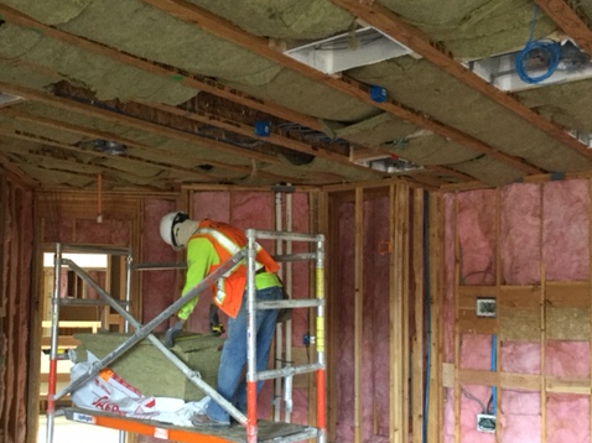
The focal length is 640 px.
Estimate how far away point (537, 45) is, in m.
2.80
